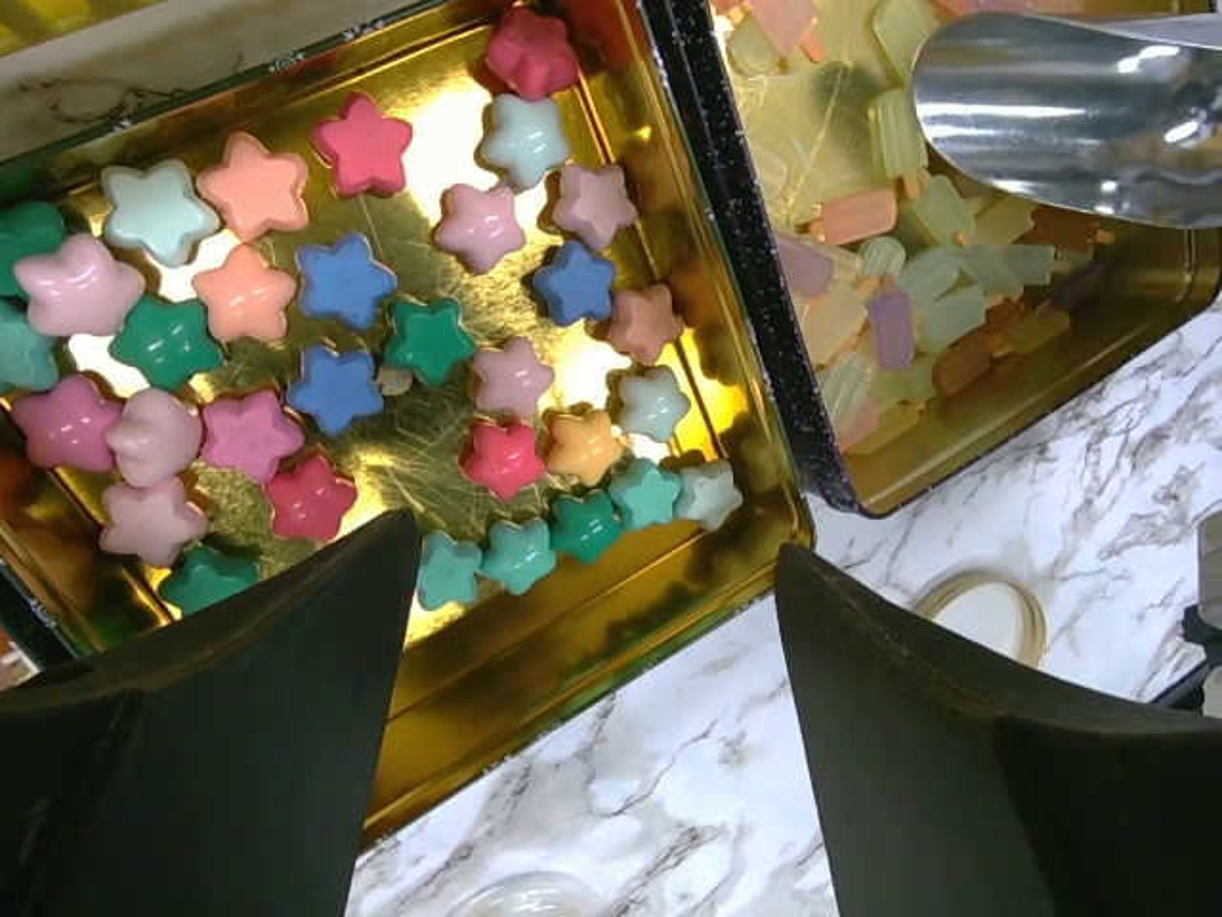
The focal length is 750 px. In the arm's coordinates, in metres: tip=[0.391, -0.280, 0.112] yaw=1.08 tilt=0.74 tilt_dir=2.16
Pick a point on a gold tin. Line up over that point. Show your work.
Gold tin: at (493, 673)
Spot straight below the gripper: (490, 475)
Offset right in the image ≈ -0.001 m
Offset up in the image ≈ -0.063 m
Image right, in the arm's axes = (cos(yaw), sin(yaw)) = (cos(1.08), sin(1.08)) = (0.471, 0.882)
Image up, in the arm's axes = (-sin(yaw), cos(yaw)) = (-0.882, 0.471)
Move = offset right × image right + offset up × image up = -0.001 × (0.471, 0.882) + (-0.063) × (-0.882, 0.471) = (0.055, -0.031) m
Target = tip + move = (0.391, -0.280) + (0.055, -0.031) = (0.446, -0.311) m
Distance to move = √(0.055² + (-0.031)²) = 0.063 m
Lined up before moving (within 0.02 m)? 0.063 ≥ 0.02, so no
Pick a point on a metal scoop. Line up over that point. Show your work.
Metal scoop: at (1093, 115)
Spot straight below the gripper: (490, 475)
Offset right in the image ≈ 0.167 m
Offset up in the image ≈ 0.101 m
Image right, in the arm's axes = (cos(yaw), sin(yaw)) = (cos(1.08), sin(1.08)) = (0.471, 0.882)
Image up, in the arm's axes = (-sin(yaw), cos(yaw)) = (-0.882, 0.471)
Move = offset right × image right + offset up × image up = 0.167 × (0.471, 0.882) + 0.101 × (-0.882, 0.471) = (-0.010, 0.195) m
Target = tip + move = (0.391, -0.280) + (-0.010, 0.195) = (0.381, -0.085) m
Distance to move = √((-0.010)² + 0.195²) = 0.195 m
Lined up before moving (within 0.02 m)? 0.195 ≥ 0.02, so no
